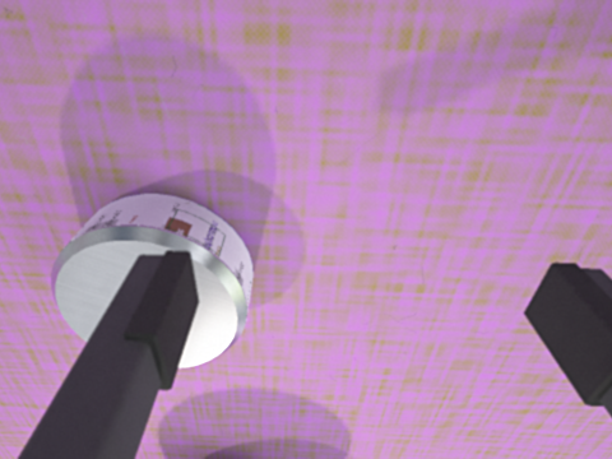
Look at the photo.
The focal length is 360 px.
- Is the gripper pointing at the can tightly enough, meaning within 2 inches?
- no
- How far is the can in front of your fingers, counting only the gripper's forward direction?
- 1.8 inches
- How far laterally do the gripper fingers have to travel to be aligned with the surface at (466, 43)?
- right 1.7 inches
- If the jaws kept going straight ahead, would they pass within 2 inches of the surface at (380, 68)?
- yes
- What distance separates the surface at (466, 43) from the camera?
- 5.0 inches
